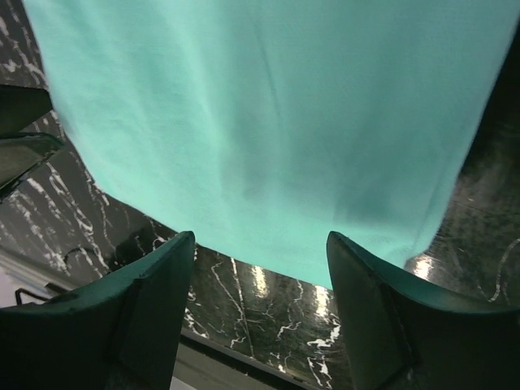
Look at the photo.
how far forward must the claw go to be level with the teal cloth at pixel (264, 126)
1.7 inches
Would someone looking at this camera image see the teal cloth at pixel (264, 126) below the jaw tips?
no
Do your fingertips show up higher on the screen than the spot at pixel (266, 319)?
yes
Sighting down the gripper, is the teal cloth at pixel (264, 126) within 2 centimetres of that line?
no
